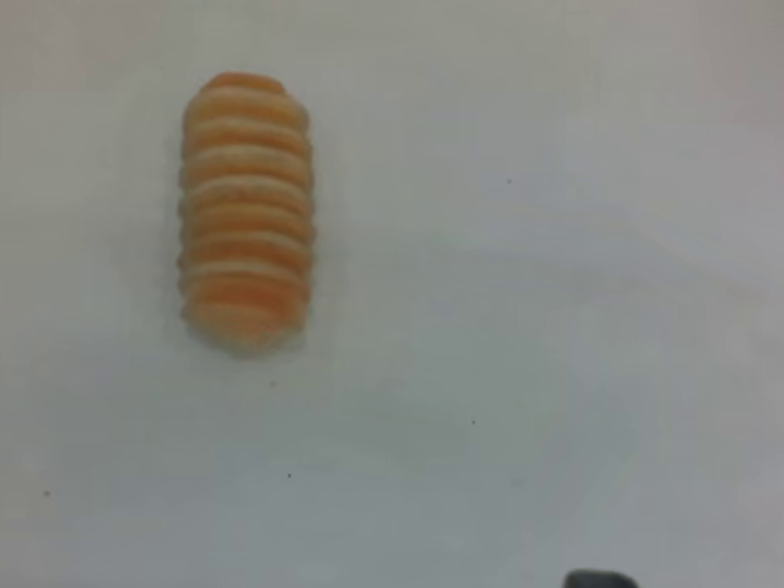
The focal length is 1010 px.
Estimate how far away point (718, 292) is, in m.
0.488
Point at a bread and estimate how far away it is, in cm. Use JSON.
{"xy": [247, 210], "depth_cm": 45.7}
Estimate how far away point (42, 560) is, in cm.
43.0
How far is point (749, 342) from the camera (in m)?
0.476
